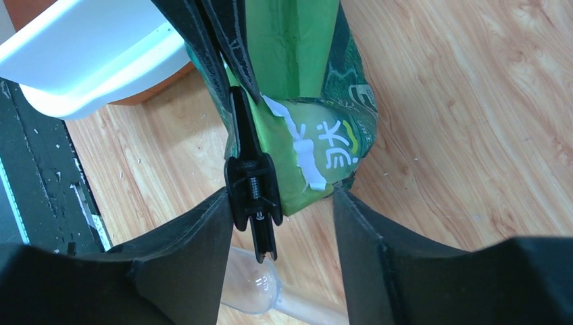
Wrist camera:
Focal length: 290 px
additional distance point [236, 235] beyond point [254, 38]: 16.7 centimetres
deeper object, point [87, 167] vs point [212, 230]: point [87, 167]
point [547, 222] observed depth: 27.6 centimetres
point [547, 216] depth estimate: 27.6 centimetres
